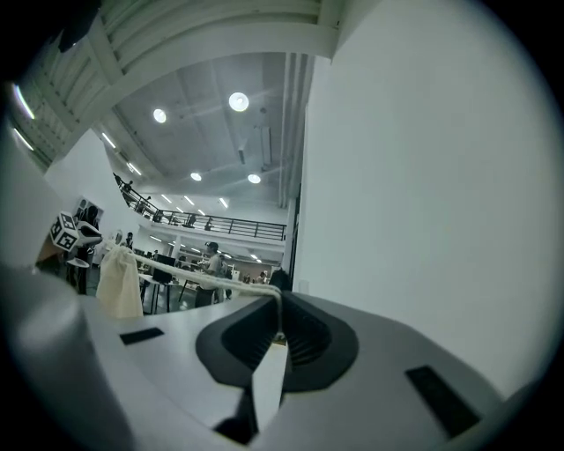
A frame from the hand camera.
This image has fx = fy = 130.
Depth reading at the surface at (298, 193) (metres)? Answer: 6.23 m
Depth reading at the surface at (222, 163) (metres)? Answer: 5.61 m
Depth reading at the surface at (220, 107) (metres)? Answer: 3.55 m
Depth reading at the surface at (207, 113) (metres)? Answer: 3.63 m
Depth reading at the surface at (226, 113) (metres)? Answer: 3.75 m
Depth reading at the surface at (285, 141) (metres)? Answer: 4.11 m
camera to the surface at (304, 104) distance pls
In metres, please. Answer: 2.93 m
